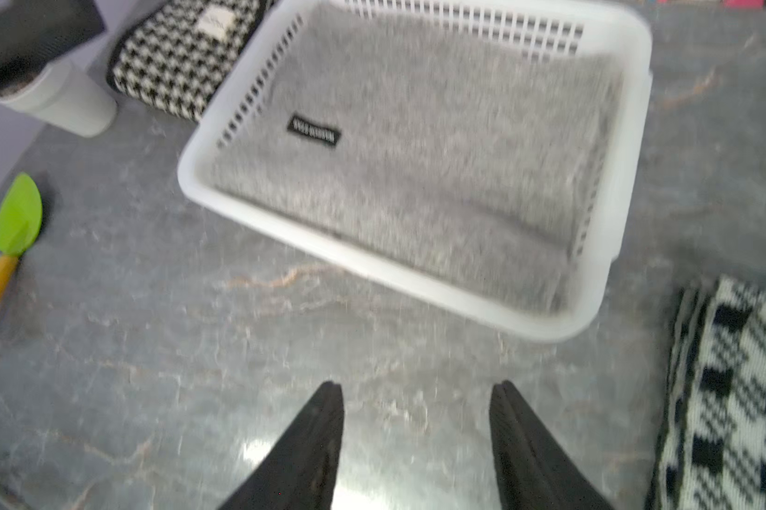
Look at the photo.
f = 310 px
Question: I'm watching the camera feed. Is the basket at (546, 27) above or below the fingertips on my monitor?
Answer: Above

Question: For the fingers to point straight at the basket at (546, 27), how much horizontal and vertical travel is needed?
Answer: Right by 11.5 centimeters / up by 11.1 centimeters

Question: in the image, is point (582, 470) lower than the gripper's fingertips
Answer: Yes

